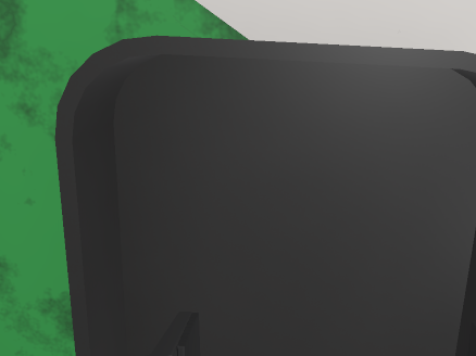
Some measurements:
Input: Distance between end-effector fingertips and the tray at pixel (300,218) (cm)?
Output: 4.9 centimeters
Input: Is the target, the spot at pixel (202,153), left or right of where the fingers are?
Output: left
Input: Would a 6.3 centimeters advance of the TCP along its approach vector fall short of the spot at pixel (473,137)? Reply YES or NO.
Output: NO
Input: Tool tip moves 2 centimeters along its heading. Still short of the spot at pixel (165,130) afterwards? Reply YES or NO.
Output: YES
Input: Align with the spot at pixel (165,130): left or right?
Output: left
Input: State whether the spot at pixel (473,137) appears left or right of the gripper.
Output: right
